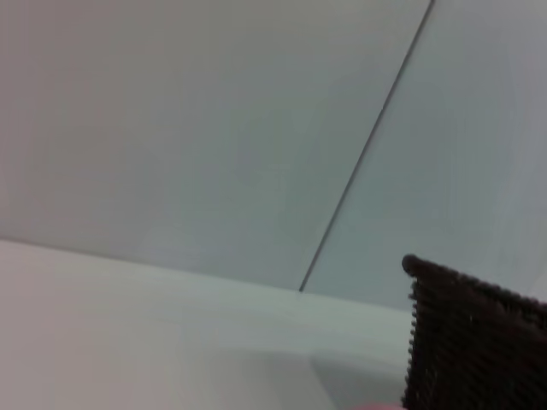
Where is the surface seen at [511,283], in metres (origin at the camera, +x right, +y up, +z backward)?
(0.278, -0.087, -0.600)

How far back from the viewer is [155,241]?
45.0 cm

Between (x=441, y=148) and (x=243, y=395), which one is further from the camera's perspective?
(x=441, y=148)

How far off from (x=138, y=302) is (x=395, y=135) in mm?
258

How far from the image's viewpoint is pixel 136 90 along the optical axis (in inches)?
15.21

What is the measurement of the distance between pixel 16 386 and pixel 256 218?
0.779 ft

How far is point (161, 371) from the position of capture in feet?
1.117

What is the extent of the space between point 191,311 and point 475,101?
1.018 ft

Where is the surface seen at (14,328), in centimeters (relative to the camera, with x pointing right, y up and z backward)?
(-15.8, -7.6, -32.9)

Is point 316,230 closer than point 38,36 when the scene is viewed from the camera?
No

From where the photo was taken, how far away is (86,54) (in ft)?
1.193

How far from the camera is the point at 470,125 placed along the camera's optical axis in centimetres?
48.1

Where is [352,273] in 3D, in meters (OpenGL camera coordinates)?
(0.086, -0.068, -0.528)

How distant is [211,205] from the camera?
0.449 meters

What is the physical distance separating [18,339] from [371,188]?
1.013 ft

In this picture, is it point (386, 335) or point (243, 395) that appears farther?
point (386, 335)

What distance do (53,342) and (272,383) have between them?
0.492 ft

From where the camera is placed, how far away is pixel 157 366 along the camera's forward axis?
1.130 ft

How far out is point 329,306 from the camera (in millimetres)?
529

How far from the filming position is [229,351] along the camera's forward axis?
0.390m

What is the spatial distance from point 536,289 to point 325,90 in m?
0.384
